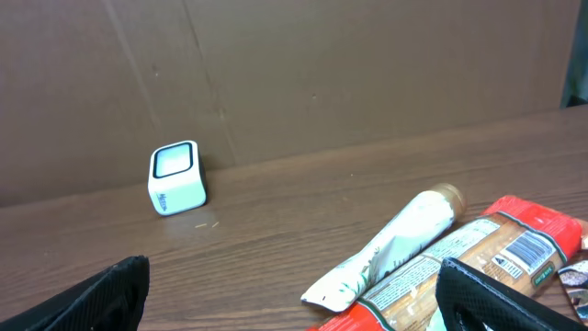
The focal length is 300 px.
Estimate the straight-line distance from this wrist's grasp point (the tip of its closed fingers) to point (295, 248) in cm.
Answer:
29.1

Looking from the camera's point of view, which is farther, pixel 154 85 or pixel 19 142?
pixel 19 142

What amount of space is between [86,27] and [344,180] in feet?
1.808

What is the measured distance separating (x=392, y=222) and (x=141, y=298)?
266 mm

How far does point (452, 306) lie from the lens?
0.085 m

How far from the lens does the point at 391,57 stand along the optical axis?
0.551 meters

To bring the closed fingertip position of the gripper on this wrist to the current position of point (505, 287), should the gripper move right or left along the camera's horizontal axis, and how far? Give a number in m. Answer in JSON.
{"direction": "right", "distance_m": 0.053}

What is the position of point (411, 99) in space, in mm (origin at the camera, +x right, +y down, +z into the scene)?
(235, -127, 584)

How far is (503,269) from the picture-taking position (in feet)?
0.841

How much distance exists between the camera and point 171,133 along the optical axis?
63.7 centimetres

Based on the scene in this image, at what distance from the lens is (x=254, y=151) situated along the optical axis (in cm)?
64.5

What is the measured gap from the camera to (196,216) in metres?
0.497

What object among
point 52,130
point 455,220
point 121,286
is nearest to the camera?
point 121,286

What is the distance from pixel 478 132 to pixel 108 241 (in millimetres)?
681

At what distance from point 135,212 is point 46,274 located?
0.156 m

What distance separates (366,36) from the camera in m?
0.537

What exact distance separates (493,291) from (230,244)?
378 millimetres

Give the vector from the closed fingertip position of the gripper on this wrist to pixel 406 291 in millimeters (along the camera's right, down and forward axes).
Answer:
(96, 72, 152)

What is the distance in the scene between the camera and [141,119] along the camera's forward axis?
0.625 metres

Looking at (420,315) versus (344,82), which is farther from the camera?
(344,82)

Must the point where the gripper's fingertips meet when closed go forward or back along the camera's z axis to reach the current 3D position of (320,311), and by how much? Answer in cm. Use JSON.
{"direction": "forward", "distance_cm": 19.5}

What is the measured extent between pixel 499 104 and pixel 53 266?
2.728 feet

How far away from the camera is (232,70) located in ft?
1.878

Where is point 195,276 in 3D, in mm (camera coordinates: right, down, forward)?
(-120, 140, 370)

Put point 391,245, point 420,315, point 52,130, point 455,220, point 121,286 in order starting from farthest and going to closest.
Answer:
1. point 52,130
2. point 455,220
3. point 391,245
4. point 420,315
5. point 121,286

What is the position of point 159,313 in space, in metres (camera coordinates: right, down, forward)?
(-0.146, 0.166, 0.328)

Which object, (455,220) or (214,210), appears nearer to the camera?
(455,220)
